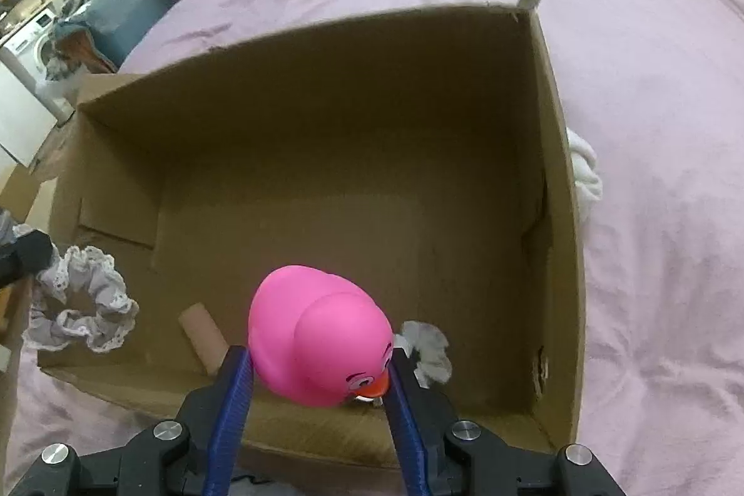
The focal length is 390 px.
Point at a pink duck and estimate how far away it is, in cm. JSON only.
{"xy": [321, 338], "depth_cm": 10.0}
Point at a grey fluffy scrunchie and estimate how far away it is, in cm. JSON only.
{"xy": [425, 347], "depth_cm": 20.4}
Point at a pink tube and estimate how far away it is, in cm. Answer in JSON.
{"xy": [203, 332], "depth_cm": 25.7}
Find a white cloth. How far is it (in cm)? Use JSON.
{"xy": [586, 178], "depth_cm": 20.0}
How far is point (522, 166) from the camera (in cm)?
18.7
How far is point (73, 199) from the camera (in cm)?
22.1
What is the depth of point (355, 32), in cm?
15.5
